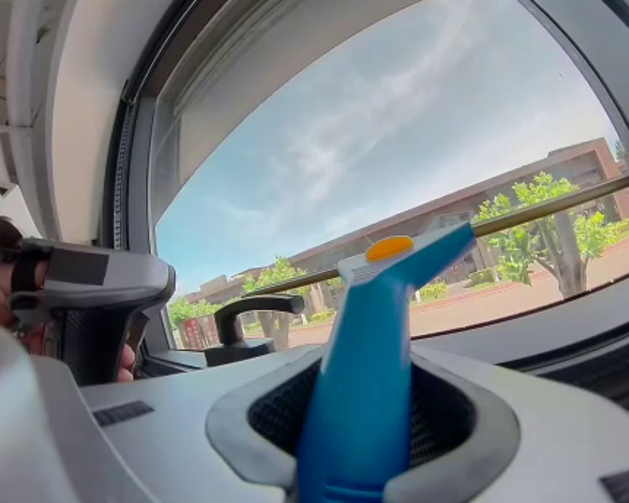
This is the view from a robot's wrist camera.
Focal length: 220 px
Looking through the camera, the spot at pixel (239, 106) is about 0.490 m away.
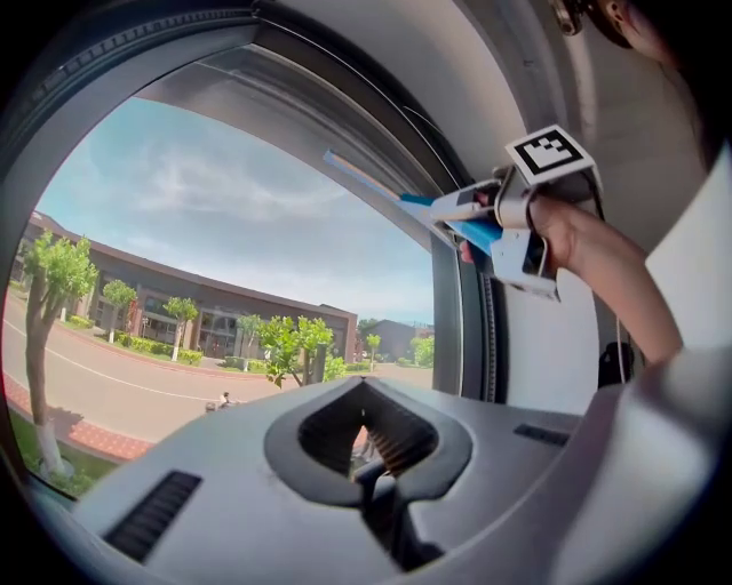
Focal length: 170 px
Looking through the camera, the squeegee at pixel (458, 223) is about 0.206 m away.
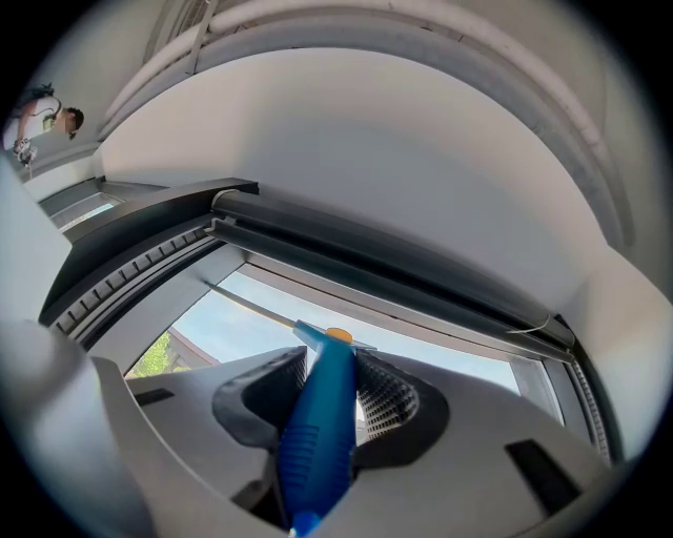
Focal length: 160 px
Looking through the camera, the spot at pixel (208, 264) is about 0.156 m away.
